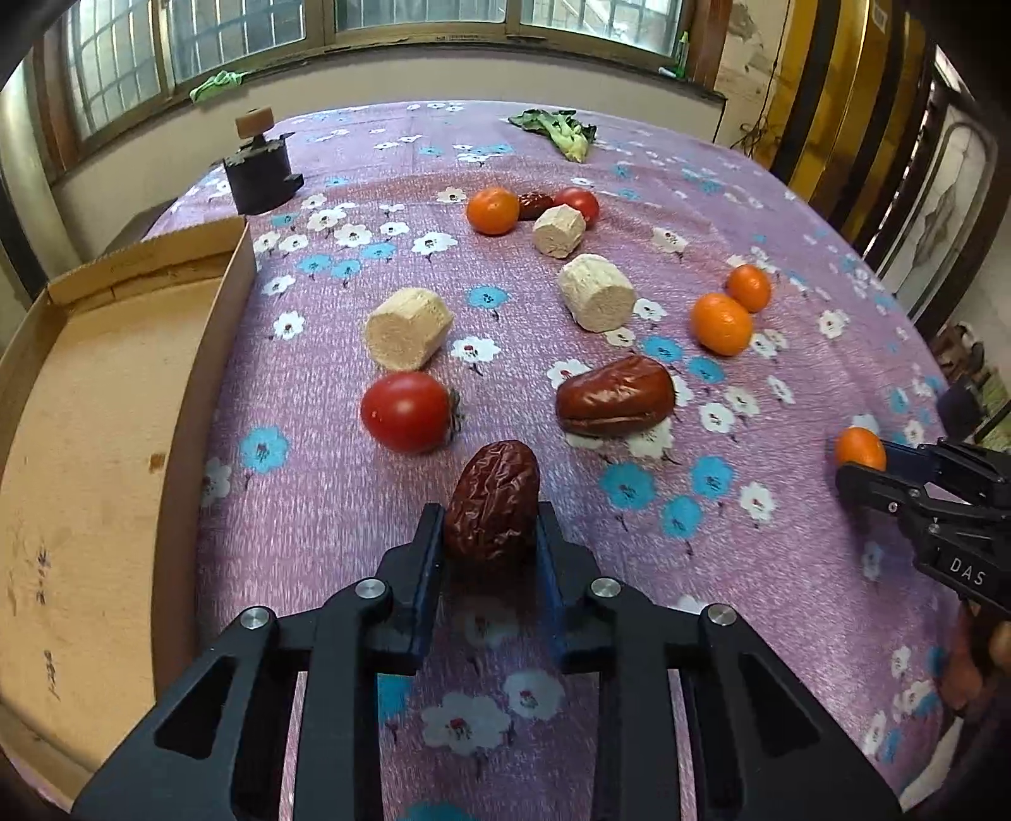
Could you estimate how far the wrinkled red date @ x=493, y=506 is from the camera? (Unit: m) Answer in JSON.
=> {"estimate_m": 0.106}
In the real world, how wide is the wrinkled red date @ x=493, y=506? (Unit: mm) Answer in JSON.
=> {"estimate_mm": 25}
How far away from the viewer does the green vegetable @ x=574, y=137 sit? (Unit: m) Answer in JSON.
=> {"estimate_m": 0.328}
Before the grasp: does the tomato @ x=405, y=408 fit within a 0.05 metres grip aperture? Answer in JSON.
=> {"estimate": true}
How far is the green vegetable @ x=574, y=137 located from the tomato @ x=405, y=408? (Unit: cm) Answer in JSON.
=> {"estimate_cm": 37.2}
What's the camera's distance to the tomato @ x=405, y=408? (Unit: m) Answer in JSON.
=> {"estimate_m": 0.126}
